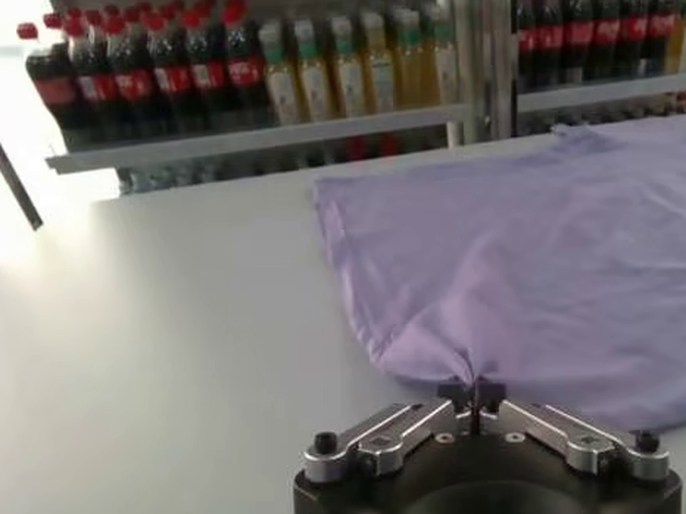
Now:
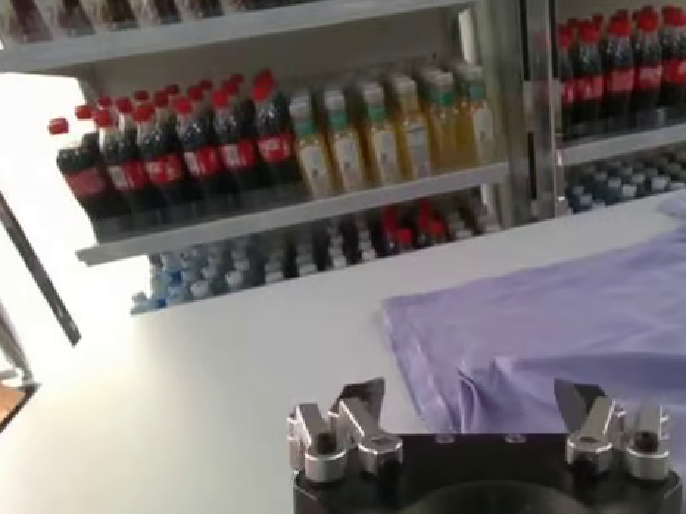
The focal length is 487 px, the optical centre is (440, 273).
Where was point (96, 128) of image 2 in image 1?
[66, 38]
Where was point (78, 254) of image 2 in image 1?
[49, 161]
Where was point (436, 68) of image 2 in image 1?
[405, 7]
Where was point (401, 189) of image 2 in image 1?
[365, 121]
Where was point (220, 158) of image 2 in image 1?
[190, 77]
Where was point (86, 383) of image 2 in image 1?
[61, 244]
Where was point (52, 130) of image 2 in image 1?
[21, 34]
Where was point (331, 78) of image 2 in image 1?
[305, 10]
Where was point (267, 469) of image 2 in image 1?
[210, 298]
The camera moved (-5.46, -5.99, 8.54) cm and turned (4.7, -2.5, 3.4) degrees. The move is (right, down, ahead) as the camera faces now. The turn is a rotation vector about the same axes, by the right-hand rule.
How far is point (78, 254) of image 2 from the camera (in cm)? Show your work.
Same point in image 1: (49, 161)
Lens distortion: small
Corrected for the turn = (49, 161) rotated by (-4.7, 2.5, -3.4) degrees = (83, 227)
Shift in y = 227 − 254 = -27 px
Pixels from centre = 227 − 273 = -46 px
Depth = (focal length × move down − pixels from centre × move ahead) ÷ shift = (487 × (-5.99) − (-46) × 8.54) ÷ (-27) = (-2917.13 − (-392.84)) ÷ (-27) = -2524.29 ÷ (-27) = 93.5 cm
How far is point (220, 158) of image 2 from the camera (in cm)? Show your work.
Same point in image 1: (190, 77)
Lens distortion: small
Corrected for the turn = (190, 77) rotated by (-4.7, 2.5, -3.4) degrees = (213, 139)
Shift in y = 139 − 158 = -19 px
Pixels from centre = 139 − 273 = -134 px
Depth = (focal length × move down − pixels from centre × move ahead) ÷ shift = (487 × (-5.99) − (-134) × 8.54) ÷ (-19) = (-2917.13 − (-1144.36)) ÷ (-19) = -1772.77 ÷ (-19) = 93.3 cm
